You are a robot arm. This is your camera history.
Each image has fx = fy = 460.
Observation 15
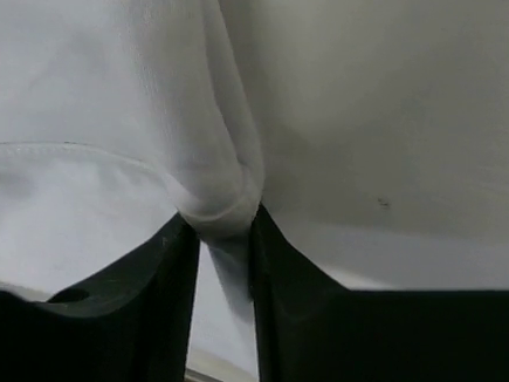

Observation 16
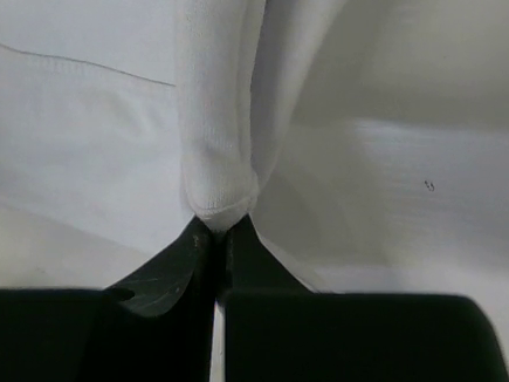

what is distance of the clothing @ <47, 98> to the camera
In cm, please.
21.5

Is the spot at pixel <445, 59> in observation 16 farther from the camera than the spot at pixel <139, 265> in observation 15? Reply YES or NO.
YES

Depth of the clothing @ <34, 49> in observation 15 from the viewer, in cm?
12.5

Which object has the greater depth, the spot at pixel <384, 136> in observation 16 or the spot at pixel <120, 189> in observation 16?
spot at pixel <120, 189> in observation 16

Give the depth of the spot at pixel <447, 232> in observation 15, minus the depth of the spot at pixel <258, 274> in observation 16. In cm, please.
3.9

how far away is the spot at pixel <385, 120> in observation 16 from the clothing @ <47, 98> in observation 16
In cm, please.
15.8

